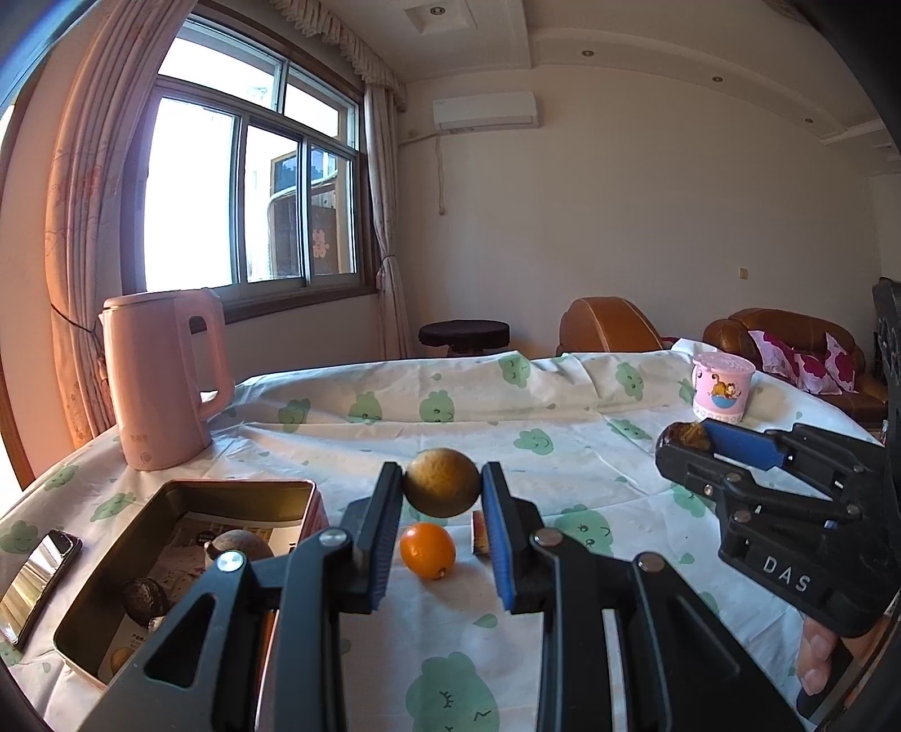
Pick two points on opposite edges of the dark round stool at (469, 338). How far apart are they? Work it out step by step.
True size ≈ 57.8 cm
Endpoints: (418, 338), (509, 338)
Size in the image = 509 - 418 = 91 px
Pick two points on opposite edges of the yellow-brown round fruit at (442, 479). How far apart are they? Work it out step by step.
True size ≈ 2.4 cm
Endpoints: (442, 448), (442, 517)
Size in the image = 517 - 448 = 69 px
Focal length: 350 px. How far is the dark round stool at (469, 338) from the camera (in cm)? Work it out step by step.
Depth = focal length * true size / size in the image = 350 * 57.8 / 91 = 222.3 cm
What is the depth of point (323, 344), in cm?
183.5
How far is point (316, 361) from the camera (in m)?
1.782
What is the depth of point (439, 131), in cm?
215.9
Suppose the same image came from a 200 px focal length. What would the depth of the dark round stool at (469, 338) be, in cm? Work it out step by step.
Depth = focal length * true size / size in the image = 200 * 57.8 / 91 = 127.0 cm
